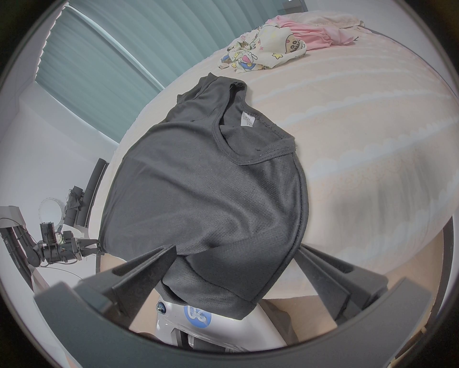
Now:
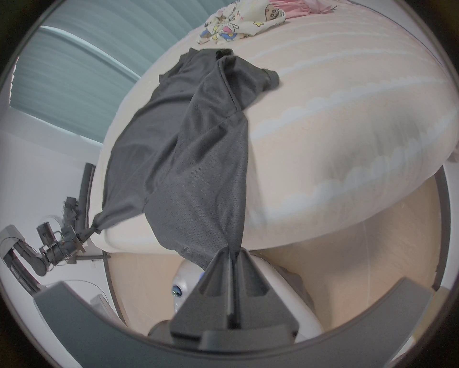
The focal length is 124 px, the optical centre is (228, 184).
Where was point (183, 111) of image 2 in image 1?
[190, 144]
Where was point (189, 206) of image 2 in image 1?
[178, 249]
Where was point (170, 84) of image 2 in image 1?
[185, 108]
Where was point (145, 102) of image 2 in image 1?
[161, 119]
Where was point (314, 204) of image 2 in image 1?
[295, 278]
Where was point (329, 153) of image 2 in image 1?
[323, 229]
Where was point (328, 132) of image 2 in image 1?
[328, 205]
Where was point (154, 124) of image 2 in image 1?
[163, 149]
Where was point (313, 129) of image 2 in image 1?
[313, 198]
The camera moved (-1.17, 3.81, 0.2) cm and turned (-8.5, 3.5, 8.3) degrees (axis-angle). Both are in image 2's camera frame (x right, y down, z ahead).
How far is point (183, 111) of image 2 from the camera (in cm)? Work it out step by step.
In image 1: (190, 144)
Lens distortion: too large to triangulate
Estimated depth ≈ 18.5 cm
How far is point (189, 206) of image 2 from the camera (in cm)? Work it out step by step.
In image 1: (178, 249)
Lens distortion: too large to triangulate
Estimated depth ≈ 13.0 cm
